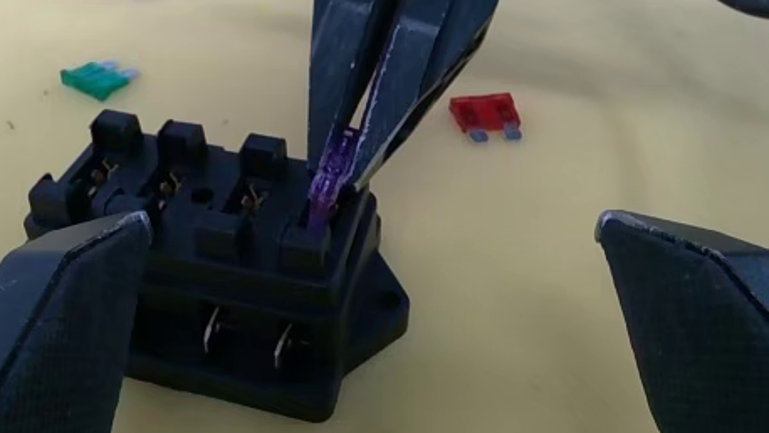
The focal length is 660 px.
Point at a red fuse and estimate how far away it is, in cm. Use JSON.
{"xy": [484, 113], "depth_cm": 20.8}
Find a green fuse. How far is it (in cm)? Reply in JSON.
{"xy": [93, 79], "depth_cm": 22.4}
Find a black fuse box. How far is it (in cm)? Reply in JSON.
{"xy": [222, 267], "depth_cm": 12.4}
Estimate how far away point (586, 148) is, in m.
0.198
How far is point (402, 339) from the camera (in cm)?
14.5
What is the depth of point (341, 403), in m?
0.135
